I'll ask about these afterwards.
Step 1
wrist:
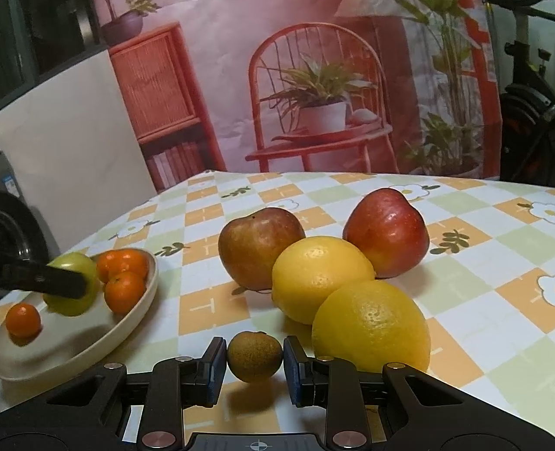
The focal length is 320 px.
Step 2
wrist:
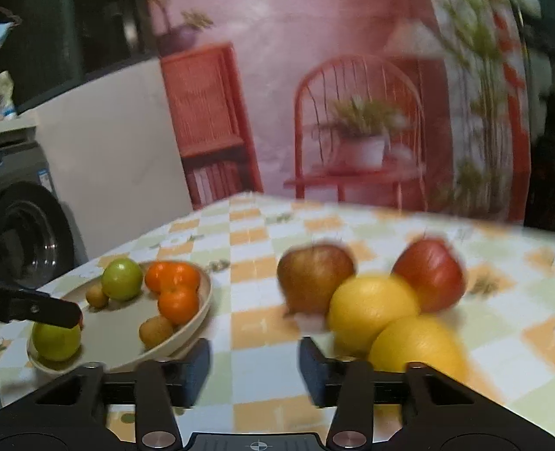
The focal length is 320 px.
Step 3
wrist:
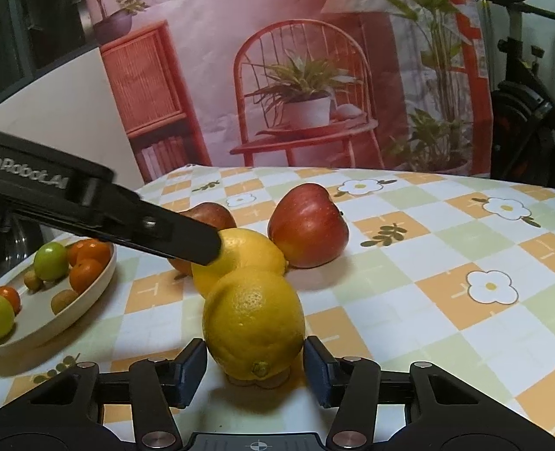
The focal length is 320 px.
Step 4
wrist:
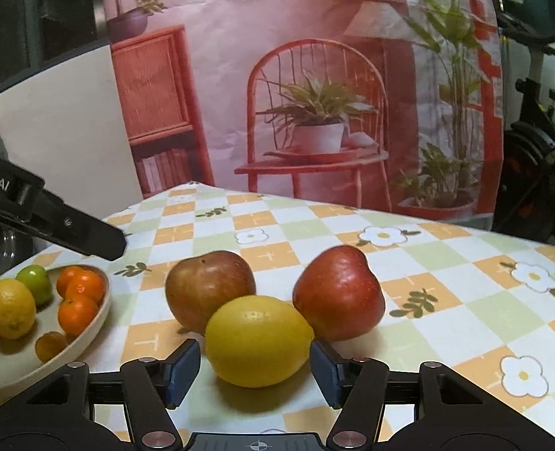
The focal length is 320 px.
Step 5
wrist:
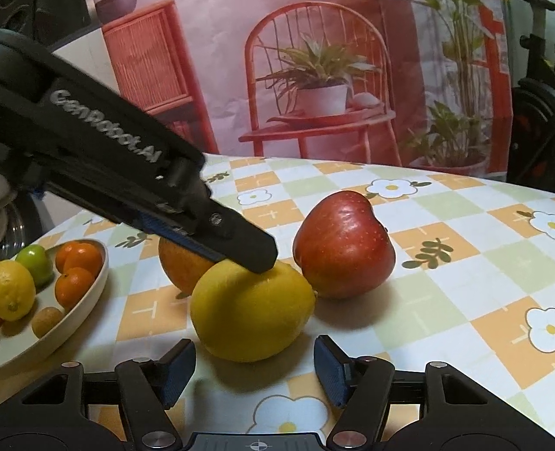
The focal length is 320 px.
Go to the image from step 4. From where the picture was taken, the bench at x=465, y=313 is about 22.1cm away.
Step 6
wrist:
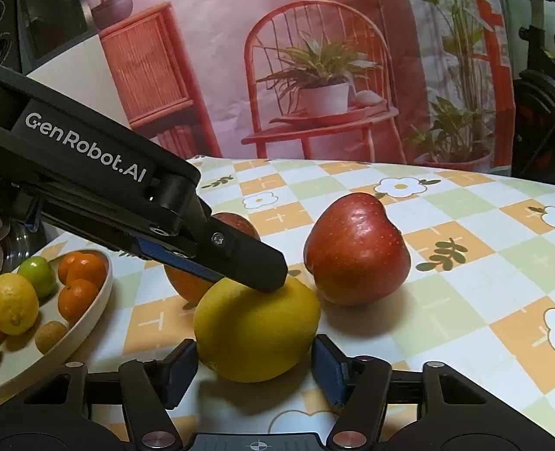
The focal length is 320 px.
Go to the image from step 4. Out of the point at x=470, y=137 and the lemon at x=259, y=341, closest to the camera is the lemon at x=259, y=341.
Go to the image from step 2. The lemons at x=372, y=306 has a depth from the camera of 19.5cm.
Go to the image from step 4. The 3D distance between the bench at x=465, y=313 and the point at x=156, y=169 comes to 82.3cm.
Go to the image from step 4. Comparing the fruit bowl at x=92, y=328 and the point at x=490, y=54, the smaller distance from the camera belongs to the fruit bowl at x=92, y=328.
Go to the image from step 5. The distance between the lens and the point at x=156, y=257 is 29.5cm.
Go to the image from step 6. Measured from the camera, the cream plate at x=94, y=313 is 20.3cm away.
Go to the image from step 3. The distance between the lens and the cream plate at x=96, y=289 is 25.1cm.
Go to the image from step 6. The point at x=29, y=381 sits 14.9cm from the camera.
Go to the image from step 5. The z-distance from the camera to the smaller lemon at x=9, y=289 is 20.9cm.
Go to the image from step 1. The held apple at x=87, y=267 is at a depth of 20.8cm.
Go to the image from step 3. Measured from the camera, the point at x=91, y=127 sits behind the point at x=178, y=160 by 17.2cm.
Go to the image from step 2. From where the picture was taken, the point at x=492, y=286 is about 25.9cm away.
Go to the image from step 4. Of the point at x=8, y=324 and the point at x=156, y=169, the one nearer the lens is the point at x=8, y=324.
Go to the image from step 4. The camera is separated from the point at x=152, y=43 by 71.9cm.
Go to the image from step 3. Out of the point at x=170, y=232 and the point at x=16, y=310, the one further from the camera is the point at x=16, y=310.
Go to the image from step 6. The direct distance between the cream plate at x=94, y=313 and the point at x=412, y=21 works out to 101.8cm.
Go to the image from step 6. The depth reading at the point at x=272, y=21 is 72.6cm.
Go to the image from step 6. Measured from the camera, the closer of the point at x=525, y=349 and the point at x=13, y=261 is the point at x=525, y=349.
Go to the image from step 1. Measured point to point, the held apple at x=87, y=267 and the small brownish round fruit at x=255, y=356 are 15.6cm apart.
